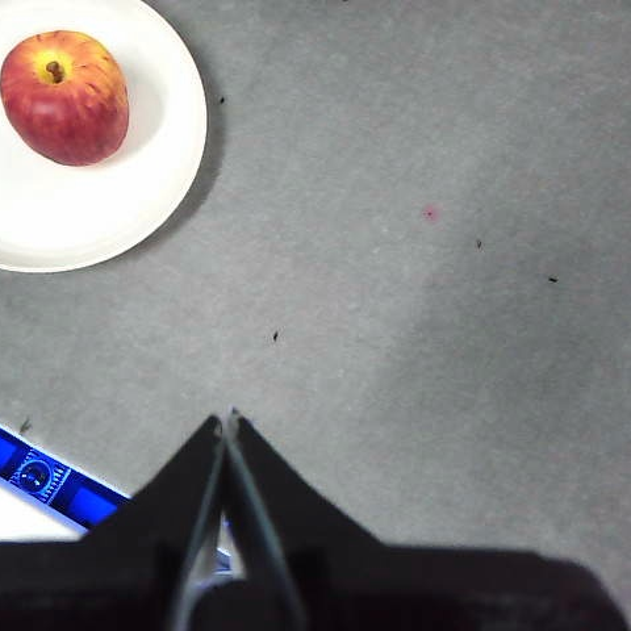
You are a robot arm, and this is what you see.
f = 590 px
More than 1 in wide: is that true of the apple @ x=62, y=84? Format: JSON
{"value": true}

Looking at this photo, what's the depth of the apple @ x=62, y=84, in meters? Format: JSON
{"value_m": 0.323}

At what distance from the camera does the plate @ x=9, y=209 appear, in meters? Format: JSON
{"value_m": 0.378}

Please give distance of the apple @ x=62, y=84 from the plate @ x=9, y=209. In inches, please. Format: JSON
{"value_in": 3.7}

